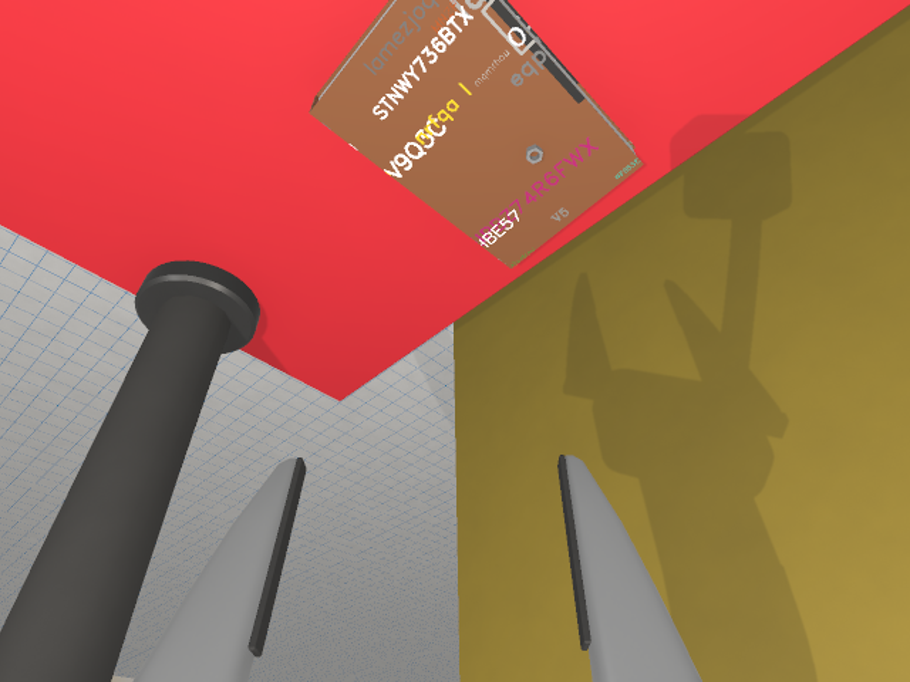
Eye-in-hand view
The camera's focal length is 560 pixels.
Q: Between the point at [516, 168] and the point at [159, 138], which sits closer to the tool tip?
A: Pretty sure it's the point at [516, 168].
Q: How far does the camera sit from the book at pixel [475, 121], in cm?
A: 34.0 centimetres from the camera.
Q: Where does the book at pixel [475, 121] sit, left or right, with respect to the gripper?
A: That's right.
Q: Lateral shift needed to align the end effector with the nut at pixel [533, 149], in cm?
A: My estimate is 4.8 centimetres right.
